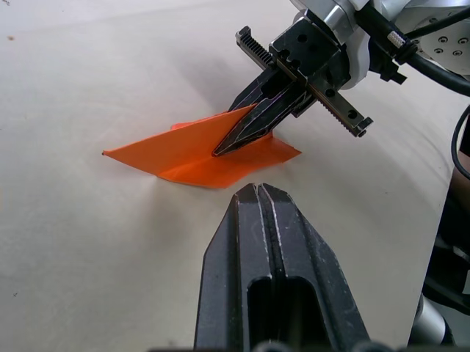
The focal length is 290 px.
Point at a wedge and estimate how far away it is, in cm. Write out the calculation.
Location: (184, 149)
Opposite edges: (193, 122), (210, 187)
Size in pixels = √((210 − 193)² + (187 − 122)²) = 67 px
Real size ≈ 4.1 cm
Distance = focal length × real size / size in pixels = 290 × 4.1 / 67 = 17.7 cm
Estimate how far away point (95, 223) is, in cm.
15.8
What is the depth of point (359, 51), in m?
0.179
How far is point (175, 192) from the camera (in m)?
0.182
